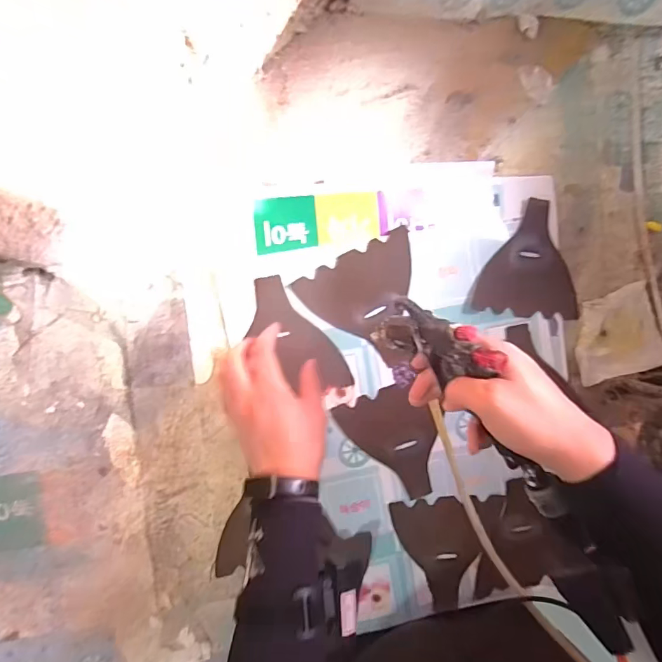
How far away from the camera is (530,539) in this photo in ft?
1.78

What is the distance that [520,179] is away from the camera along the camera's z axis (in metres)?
0.53

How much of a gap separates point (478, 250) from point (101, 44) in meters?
0.41

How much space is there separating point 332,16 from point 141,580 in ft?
2.18

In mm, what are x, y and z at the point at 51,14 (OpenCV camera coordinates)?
(-163, -185, 262)

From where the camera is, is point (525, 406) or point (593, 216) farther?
point (593, 216)

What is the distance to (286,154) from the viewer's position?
1.601 ft

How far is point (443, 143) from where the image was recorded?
51.7 centimetres

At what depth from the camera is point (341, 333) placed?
0.51 meters

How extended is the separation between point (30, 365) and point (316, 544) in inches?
14.71

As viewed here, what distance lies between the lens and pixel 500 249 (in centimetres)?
53.0

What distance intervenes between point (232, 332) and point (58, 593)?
13.72 inches

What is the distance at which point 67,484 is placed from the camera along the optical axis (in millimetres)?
494

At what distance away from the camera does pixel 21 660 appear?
1.644ft

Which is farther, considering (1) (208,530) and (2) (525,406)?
(1) (208,530)

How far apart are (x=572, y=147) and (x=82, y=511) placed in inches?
27.78

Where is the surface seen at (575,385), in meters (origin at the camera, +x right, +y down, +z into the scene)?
(0.301, 0.068, 0.552)

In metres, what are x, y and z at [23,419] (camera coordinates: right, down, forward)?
(-0.331, 0.095, 0.483)

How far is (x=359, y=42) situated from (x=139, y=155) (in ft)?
0.90

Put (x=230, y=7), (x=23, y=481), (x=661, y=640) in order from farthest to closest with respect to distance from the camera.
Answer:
(x=23, y=481) > (x=230, y=7) > (x=661, y=640)

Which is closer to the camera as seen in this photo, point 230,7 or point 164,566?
point 230,7

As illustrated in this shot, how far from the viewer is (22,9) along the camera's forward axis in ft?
0.80

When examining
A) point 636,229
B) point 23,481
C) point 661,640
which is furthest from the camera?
point 636,229
